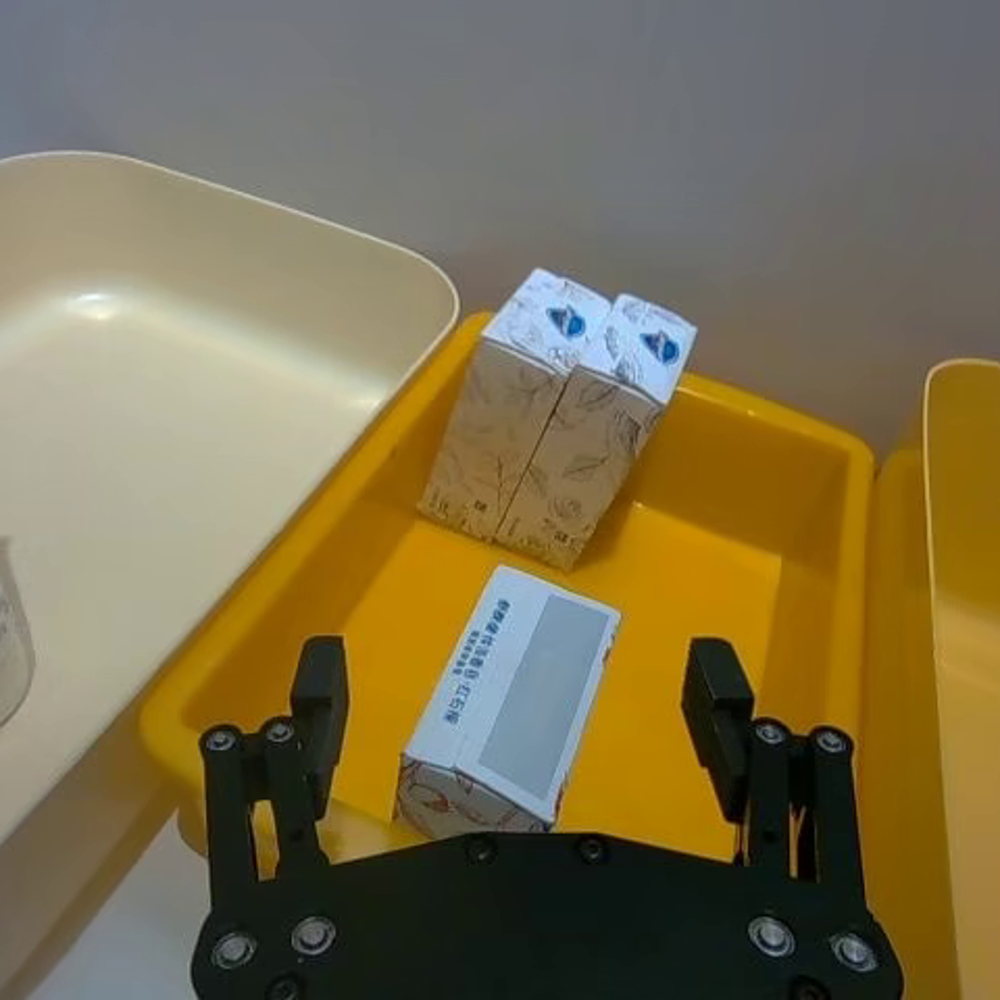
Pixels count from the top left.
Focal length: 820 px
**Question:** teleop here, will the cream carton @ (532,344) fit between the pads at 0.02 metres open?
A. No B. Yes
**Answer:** A. No

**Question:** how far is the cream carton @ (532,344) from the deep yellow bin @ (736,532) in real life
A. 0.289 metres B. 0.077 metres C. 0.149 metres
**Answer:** C. 0.149 metres

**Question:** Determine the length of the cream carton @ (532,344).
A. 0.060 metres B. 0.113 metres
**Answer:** B. 0.113 metres

